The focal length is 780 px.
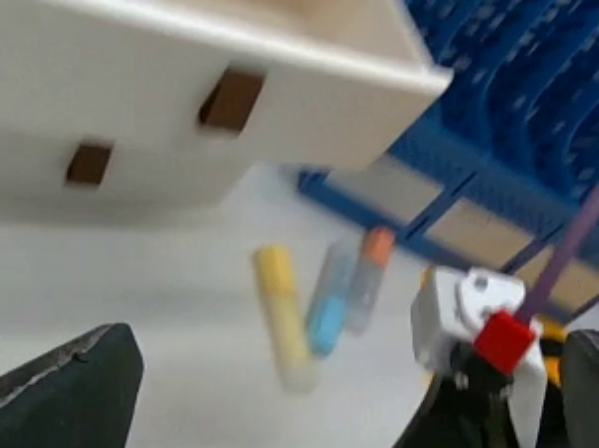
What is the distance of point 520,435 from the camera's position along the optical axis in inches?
12.87

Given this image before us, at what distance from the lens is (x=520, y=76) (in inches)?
28.65

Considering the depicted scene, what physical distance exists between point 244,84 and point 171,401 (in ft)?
0.668

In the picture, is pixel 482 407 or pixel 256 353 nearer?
pixel 482 407

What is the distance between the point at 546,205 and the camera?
66.3 centimetres

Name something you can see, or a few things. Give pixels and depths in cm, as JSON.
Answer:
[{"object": "pale blue marker", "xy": [334, 300], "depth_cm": 57.5}, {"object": "yellow marker", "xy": [280, 314], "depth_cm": 55.3}]

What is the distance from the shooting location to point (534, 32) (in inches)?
28.07

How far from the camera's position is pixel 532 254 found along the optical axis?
701 millimetres

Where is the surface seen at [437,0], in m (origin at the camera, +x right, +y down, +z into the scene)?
(0.126, -0.203, 0.708)

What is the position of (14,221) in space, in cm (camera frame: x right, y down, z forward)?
(-17.2, -0.1, 49.2)

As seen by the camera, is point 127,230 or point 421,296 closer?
point 421,296

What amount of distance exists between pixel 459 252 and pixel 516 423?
379mm

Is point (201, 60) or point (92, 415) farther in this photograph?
point (201, 60)

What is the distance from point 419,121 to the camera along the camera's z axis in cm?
61.0

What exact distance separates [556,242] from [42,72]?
1.618 ft

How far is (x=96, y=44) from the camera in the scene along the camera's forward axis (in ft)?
1.120

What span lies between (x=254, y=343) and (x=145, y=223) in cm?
11.1

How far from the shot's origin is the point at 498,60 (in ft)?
2.254
